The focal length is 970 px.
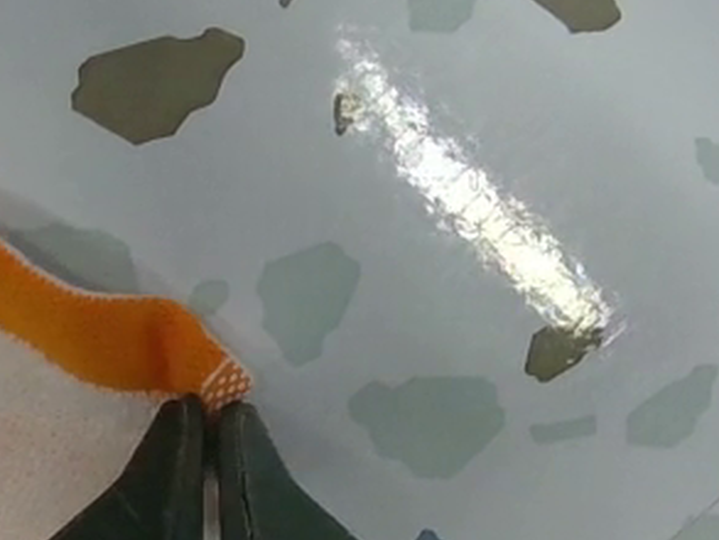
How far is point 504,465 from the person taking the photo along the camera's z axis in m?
0.159

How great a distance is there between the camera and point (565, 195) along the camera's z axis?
5.85 inches

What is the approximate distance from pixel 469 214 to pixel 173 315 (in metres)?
0.047

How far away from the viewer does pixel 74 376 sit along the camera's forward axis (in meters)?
0.146

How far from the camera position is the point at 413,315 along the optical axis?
15.0cm

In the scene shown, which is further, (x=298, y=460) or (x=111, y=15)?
(x=298, y=460)

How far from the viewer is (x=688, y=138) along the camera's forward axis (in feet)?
0.488

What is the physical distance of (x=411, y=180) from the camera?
145 millimetres

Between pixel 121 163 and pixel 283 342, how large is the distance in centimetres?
3.7

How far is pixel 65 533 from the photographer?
3.47 inches

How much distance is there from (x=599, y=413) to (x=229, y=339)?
2.36 inches

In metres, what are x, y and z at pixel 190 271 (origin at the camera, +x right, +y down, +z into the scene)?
(-0.026, 0.000, 0.144)

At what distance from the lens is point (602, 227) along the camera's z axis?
15.1cm

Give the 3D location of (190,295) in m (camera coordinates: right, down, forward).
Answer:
(-0.026, 0.004, 0.145)

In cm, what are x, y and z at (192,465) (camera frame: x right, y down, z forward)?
(-2.0, 2.4, 11.6)

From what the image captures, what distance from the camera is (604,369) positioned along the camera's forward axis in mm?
157

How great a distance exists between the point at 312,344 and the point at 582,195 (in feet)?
0.150

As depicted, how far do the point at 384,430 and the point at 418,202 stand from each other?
37mm

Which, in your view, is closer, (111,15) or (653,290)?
(111,15)

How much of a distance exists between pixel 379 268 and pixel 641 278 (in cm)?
4.0
